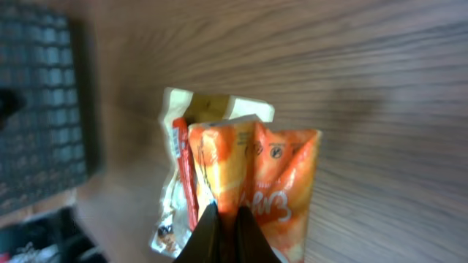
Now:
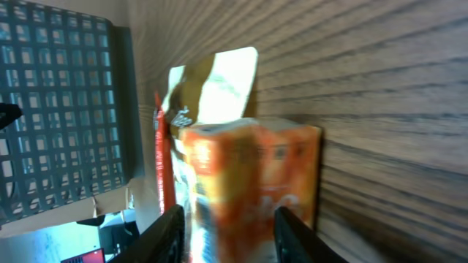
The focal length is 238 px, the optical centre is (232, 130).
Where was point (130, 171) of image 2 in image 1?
[90, 171]
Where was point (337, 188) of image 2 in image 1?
[322, 190]
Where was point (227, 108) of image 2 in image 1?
hidden
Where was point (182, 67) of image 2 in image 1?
[190, 94]
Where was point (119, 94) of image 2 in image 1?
[81, 94]
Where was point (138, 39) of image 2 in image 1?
[109, 42]
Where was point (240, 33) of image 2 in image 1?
[259, 93]
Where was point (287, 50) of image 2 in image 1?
[297, 116]
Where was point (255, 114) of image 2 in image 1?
hidden
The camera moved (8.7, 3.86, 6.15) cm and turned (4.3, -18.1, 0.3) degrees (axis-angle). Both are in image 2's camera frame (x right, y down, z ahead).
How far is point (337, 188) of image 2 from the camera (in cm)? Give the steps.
Same point in image 1: (322, 190)
Lens distortion: small
Corrected for the turn = (322, 190) rotated by (-4.3, 18.1, -0.3) degrees = (428, 223)
Parallax in x = 428 - 337 = 91 px
Pixels from centre = 428 - 232 = 196 px
Depth = (focal length * move right - pixels from centre * move ahead) / parallax = (238 * 8.7 - 196 * 6.15) / 91 = (2070.6 - 1205.4) / 91 = 865.2 / 91 = 9.5 cm
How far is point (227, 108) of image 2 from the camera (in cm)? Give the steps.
Same point in image 1: hidden, so can't triangulate
Depth by eye ≈ 13.6 cm
